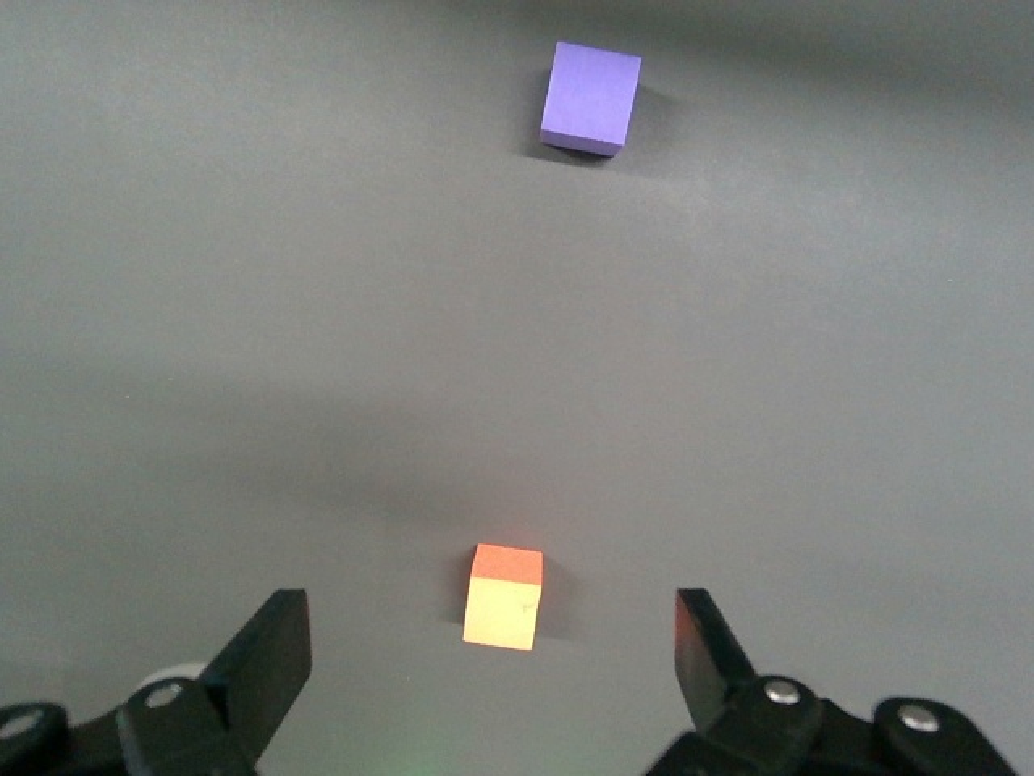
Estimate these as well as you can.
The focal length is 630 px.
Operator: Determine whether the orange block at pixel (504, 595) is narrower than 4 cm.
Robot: no
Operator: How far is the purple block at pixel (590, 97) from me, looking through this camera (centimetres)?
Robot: approximately 44.3 cm
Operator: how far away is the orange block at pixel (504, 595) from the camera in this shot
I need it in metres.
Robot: approximately 0.523 m
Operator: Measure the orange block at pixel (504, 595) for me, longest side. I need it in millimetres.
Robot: approximately 86 mm
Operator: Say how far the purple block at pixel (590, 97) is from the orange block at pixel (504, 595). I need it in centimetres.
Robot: approximately 39.3 cm
